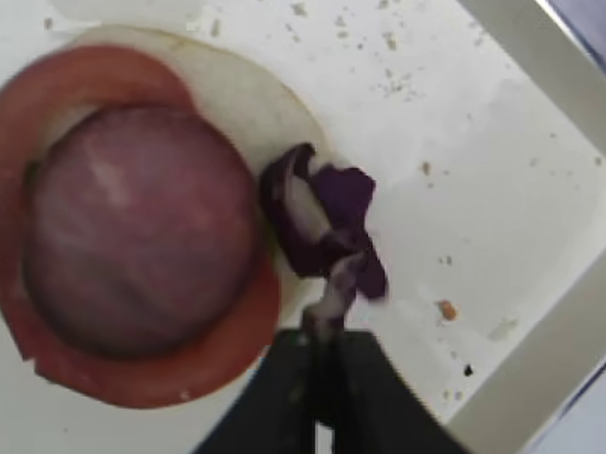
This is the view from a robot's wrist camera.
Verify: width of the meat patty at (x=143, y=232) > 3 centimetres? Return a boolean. True
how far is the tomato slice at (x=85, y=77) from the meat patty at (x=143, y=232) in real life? Approximately 3.8 centimetres.
